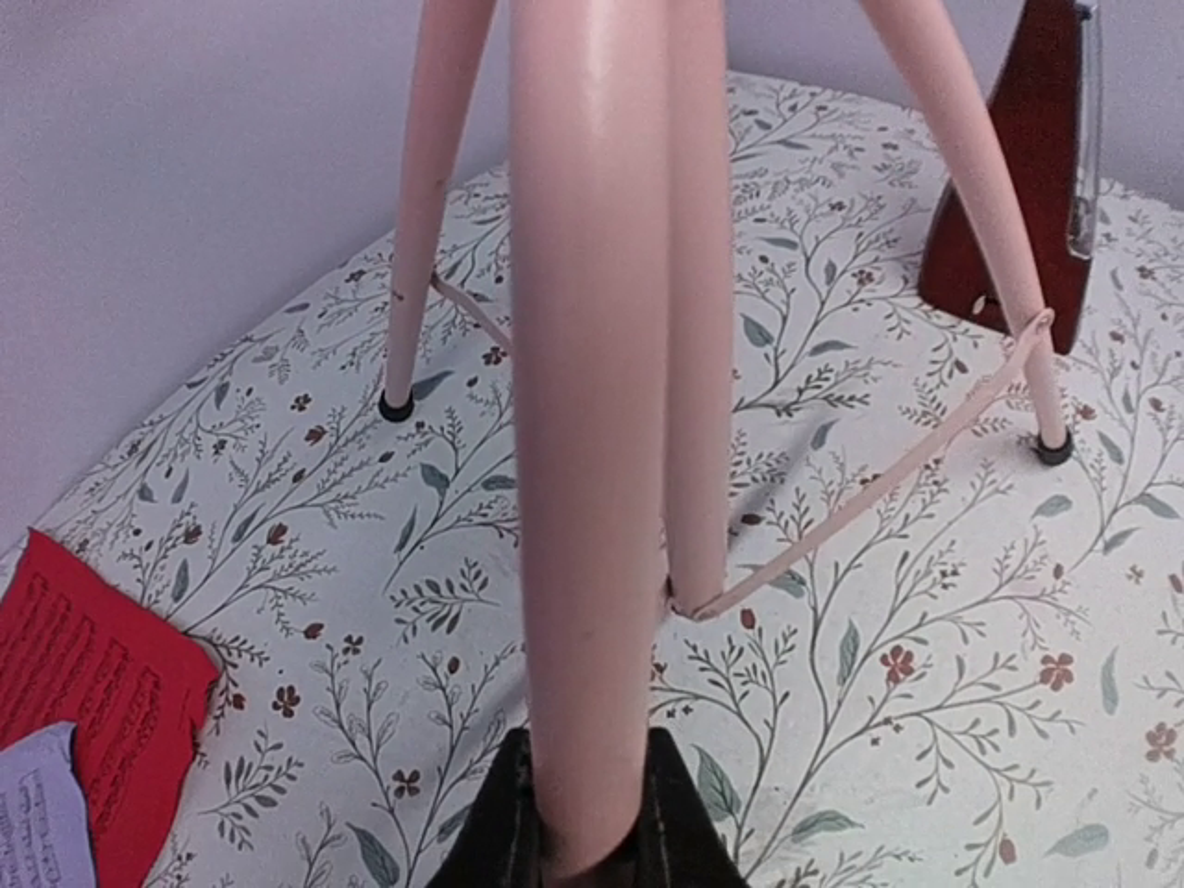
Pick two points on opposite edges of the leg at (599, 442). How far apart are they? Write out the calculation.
Physical span ≈ 1.2 cm
Edges: (518, 442), (663, 442)
Span in pixels = 663 - 518 = 145 px
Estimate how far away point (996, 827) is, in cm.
17.0
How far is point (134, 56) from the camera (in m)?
0.319
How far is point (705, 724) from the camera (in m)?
0.227
